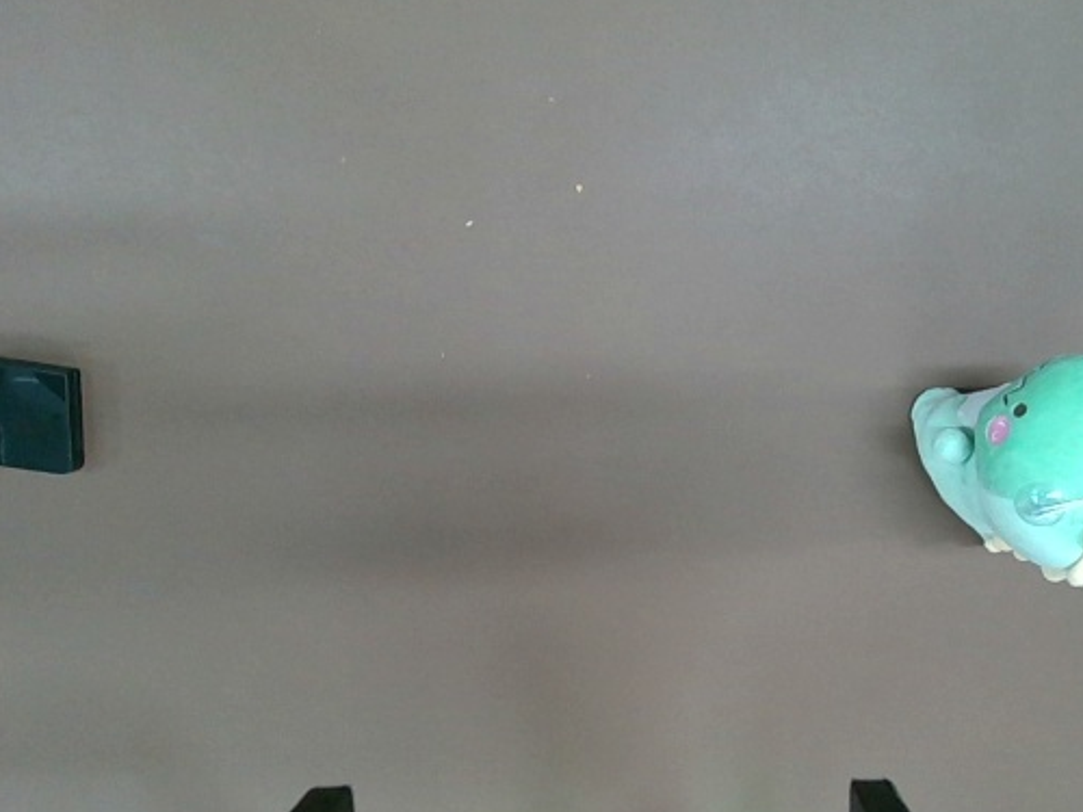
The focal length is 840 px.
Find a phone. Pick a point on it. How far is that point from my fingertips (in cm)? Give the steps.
Where the fingertips would meet: pixel (604, 797), depth ≈ 16.4 cm
Phone: pixel (29, 412), depth ≈ 63.1 cm
Forward = object depth - fingertip depth = 63.1 - 16.4 = 46.7 cm
Right of the fingertips ≈ -46.8 cm
Down from the fingertips ≈ -12.1 cm
Total distance = √(forward² + right² + down²) = √(46.7² + (-46.8)² + (-12.1)²) = 67.2 cm
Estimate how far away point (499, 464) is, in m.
0.650
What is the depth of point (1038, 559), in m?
0.498
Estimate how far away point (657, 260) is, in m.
0.602
